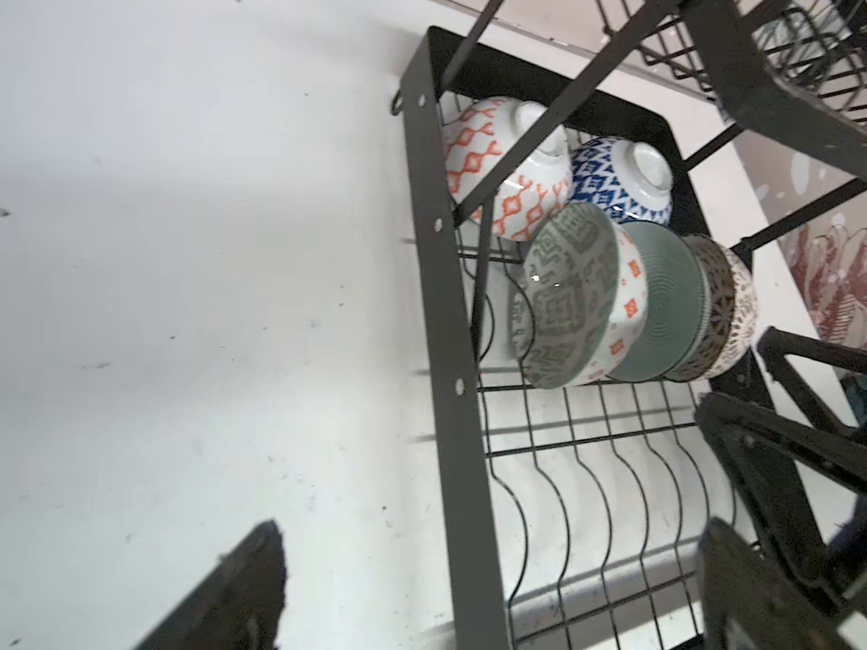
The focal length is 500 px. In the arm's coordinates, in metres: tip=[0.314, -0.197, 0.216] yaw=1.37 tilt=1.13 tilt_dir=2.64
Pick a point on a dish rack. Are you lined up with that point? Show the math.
Dish rack: at (587, 484)
Going straight down, the gripper lands at: (263, 574)
Offset right in the image ≈ 0.208 m
Offset up in the image ≈ 0.056 m
Image right, in the arm's axes = (cos(yaw), sin(yaw)) = (cos(1.37), sin(1.37)) = (0.199, 0.980)
Image up, in the arm's axes = (-sin(yaw), cos(yaw)) = (-0.980, 0.199)
Move = offset right × image right + offset up × image up = 0.208 × (0.199, 0.980) + 0.056 × (-0.980, 0.199) = (-0.013, 0.215) m
New position = tip + move = (0.314, -0.197) + (-0.013, 0.215) = (0.301, 0.018) m
Length of the move = √((-0.013)² + 0.215²) = 0.215 m
Lined up (within 0.02 m)? 0.215 ≥ 0.02, so no
